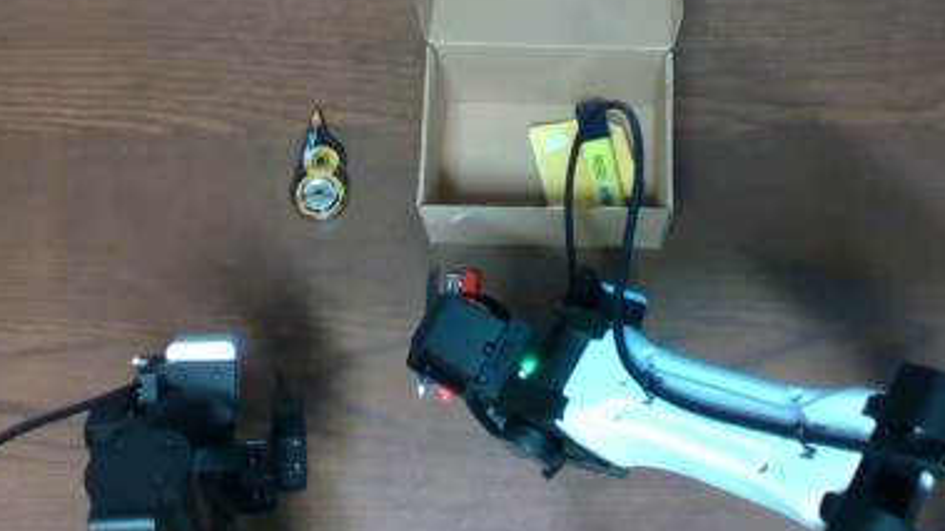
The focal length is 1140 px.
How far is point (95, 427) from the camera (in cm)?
73.0
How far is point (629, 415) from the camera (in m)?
0.556
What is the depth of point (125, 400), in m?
0.752
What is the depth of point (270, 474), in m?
0.743
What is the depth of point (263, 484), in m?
0.747
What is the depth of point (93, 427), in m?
0.730
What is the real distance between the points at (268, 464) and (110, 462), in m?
0.136
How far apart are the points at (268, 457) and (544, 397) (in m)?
0.232
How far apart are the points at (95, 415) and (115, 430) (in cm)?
2.0
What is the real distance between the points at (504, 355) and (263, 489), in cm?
20.3
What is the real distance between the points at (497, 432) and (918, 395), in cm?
38.6
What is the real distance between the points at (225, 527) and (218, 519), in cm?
0.8
